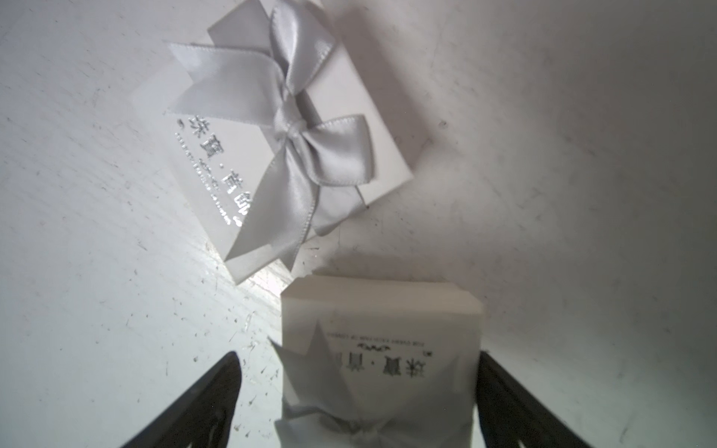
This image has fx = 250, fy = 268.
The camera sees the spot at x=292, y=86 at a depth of 7.6 cm.
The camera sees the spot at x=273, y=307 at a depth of 12.9 cm.
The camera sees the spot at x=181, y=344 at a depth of 13.4 cm.
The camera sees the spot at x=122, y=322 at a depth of 13.4 cm.
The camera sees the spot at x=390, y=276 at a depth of 12.3 cm.
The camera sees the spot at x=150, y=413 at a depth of 13.9 cm.
